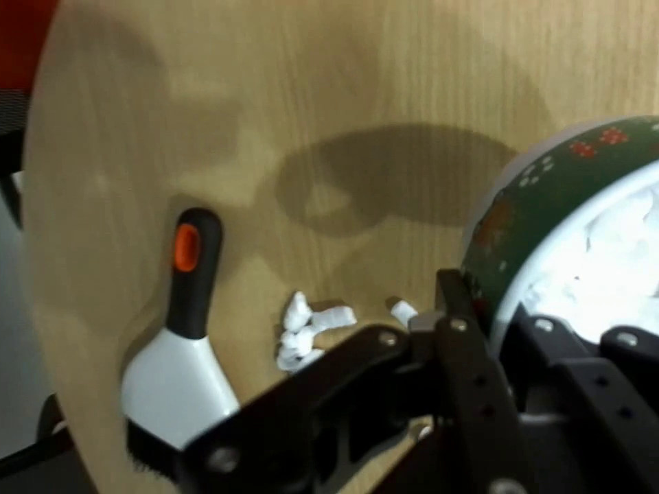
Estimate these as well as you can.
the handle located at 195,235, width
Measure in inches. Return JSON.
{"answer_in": 1.3}
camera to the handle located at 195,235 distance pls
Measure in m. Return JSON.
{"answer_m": 0.369}
